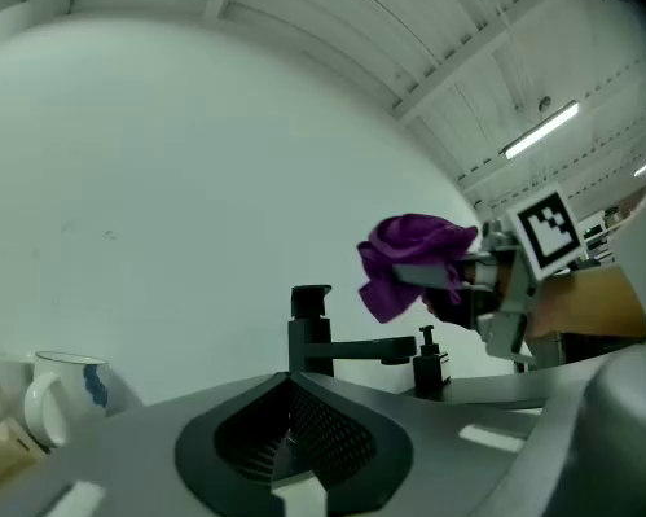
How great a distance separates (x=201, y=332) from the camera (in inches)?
7.93

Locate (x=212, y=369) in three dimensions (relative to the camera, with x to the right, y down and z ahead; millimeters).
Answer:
(-132, 136, 191)

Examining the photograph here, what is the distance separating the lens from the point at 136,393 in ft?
0.413

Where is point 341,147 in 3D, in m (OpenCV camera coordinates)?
(0.068, -0.369, 0.618)

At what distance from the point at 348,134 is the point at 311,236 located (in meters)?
0.567

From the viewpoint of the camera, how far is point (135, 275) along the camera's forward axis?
176 millimetres

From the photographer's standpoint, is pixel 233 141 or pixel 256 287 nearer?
pixel 256 287

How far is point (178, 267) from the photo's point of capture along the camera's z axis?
0.703ft

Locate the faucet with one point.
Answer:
[313, 333]

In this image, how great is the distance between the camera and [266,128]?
1.462ft

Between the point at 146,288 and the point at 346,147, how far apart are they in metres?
0.688

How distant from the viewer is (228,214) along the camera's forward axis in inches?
11.45

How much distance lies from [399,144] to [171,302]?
4.295ft

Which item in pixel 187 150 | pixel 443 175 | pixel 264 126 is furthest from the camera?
pixel 443 175

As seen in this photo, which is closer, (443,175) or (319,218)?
(319,218)

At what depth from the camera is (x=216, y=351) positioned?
203mm

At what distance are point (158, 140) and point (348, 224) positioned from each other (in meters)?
0.435

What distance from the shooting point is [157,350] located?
16.1cm
